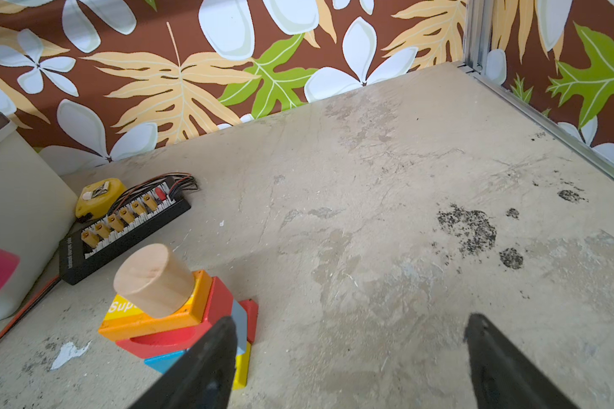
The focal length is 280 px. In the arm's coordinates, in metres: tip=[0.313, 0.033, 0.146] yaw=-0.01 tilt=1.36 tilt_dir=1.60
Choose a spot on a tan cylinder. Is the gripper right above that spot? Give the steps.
Tan cylinder: pixel (152, 280)
Going straight down, the gripper lands: below the picture
Error right in the picture ~ -0.108 m
Error up in the picture ~ 0.042 m
Picture right, in the arm's axes = (cos(yaw), sin(yaw)) = (cos(-0.01), sin(-0.01)) = (1.000, -0.010)
Picture up, in the arm's axes = (-sin(yaw), cos(yaw)) = (0.010, 1.000)
Move = error right * picture right + error up * picture up = -0.108 * (1.000, -0.010) + 0.042 * (0.010, 1.000) = (-0.108, 0.043) m
Goal = tip + move = (0.313, 0.033) + (-0.108, 0.043) = (0.205, 0.076) m
Distance to move = sqrt((-0.108)**2 + 0.043**2) = 0.116 m
Lined up (within 0.02 m)? 0.116 >= 0.02, so no
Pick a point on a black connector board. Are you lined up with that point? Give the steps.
Black connector board: pixel (121, 225)
Going straight down, the gripper lands: below the picture
Error right in the picture ~ -0.306 m
Error up in the picture ~ 0.192 m
Picture right, in the arm's axes = (cos(yaw), sin(yaw)) = (cos(-0.01), sin(-0.01)) = (1.000, -0.010)
Picture up, in the arm's axes = (-sin(yaw), cos(yaw)) = (0.010, 1.000)
Move = error right * picture right + error up * picture up = -0.306 * (1.000, -0.010) + 0.192 * (0.010, 1.000) = (-0.304, 0.195) m
Goal = tip + move = (0.313, 0.033) + (-0.304, 0.195) = (0.009, 0.228) m
Distance to move = sqrt((-0.304)**2 + 0.195**2) = 0.361 m
Lined up (within 0.02 m)? 0.361 >= 0.02, so no
